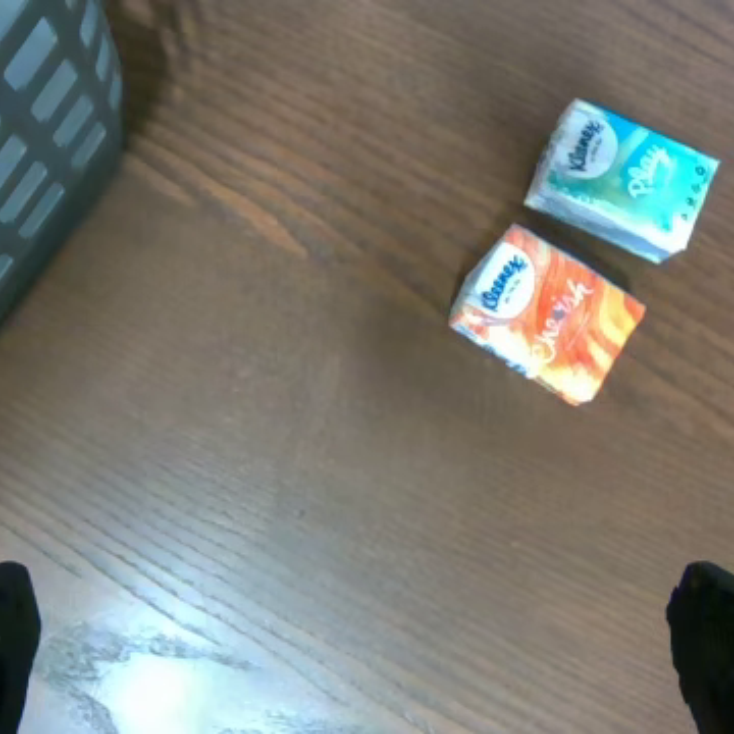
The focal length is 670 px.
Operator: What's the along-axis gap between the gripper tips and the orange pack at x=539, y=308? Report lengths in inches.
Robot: 8.2 in
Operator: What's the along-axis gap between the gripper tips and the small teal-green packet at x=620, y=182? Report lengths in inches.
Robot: 9.5 in
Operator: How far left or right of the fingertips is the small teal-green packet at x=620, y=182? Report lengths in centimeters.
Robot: right 12.7 cm
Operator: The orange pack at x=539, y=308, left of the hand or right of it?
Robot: right
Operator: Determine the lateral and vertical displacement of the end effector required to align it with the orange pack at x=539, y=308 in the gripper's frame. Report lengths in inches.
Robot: right 3.4 in / down 1.4 in
